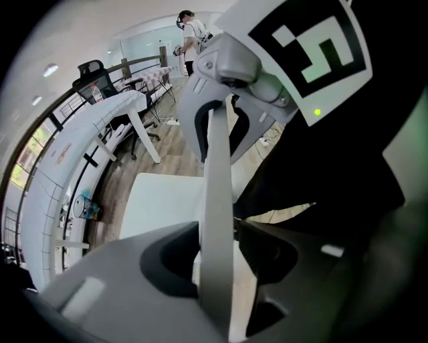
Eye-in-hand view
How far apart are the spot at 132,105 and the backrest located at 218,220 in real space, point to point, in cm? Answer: It's about 84.1 cm.
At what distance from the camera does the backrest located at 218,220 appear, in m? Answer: Around 0.068 m.
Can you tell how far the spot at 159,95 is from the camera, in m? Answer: Roughly 1.793 m.
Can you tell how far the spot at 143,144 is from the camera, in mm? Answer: 1133 mm from the camera.
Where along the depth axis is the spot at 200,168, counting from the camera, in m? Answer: Around 1.030 m.
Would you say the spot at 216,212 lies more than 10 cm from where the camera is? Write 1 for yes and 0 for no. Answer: 0
